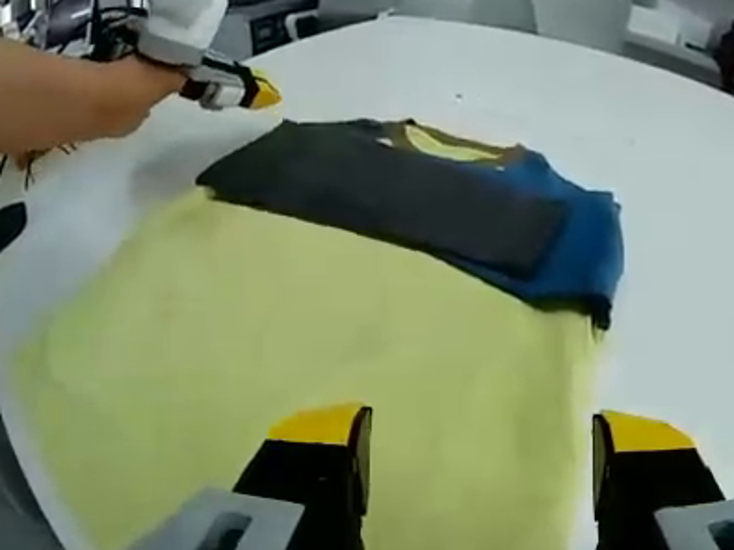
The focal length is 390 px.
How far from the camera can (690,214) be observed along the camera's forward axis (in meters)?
0.262

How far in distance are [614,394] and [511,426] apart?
60mm

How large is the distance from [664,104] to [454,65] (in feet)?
1.211

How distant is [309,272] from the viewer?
25.2 cm

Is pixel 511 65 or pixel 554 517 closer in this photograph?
pixel 554 517

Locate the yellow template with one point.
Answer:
(314, 346)

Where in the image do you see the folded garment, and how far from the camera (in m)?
[428, 201], 0.285 m

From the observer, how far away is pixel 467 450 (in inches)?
6.40

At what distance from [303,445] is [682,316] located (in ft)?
0.786

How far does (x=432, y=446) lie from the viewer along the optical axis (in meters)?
0.167

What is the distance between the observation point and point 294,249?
0.269 m

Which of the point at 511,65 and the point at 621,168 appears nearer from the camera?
the point at 621,168

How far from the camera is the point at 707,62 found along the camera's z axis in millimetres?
1123

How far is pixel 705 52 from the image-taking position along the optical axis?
1.188 m

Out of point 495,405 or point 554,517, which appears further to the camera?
point 495,405

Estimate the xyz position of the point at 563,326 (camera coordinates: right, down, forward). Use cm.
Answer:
(10.5, 3.0, 19.3)

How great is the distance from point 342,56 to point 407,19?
18.15 inches

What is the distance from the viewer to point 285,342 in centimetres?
21.6

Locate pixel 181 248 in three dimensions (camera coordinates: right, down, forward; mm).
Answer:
(-147, -17, 282)
